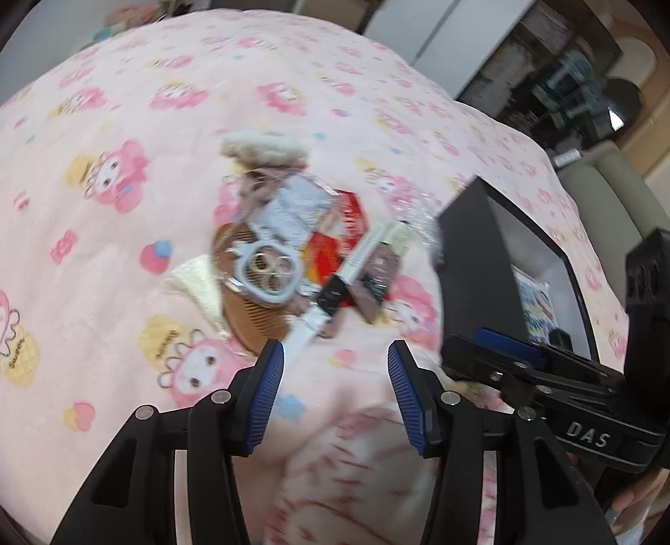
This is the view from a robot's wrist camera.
- How far from the camera would you say the box at pixel (466, 272) is? A rough figure will do.
- About 29 cm from the camera.
- When you look at this picture and think about how far things are from the camera, which would you say is nearer, the surface at (192, 304) or the watch at pixel (331, 299)?
- The surface at (192, 304) is closest.
- Work out how far the surface at (187, 192) is from the camera's viewpoint. A rough figure will do.
- Looks like 22 cm.
- Estimate depth: the surface at (494, 321). A rough figure will do.
- Depth: 22 cm.
- Give me the range from the camera to the surface at (349, 200). A rough figure will do.
- Approximately 32 cm.
- How far away does the surface at (266, 249) sit from the point where this was shot? A rough figure will do.
- Roughly 22 cm from the viewpoint.
- How far is the surface at (130, 260) beyond the surface at (426, 451) as seen from the camera? A rough figure will do.
- The gap is 11 cm.
- Say how far the surface at (426, 451) is from the box at pixel (466, 272). A rough figure will do.
- 26 cm or so.
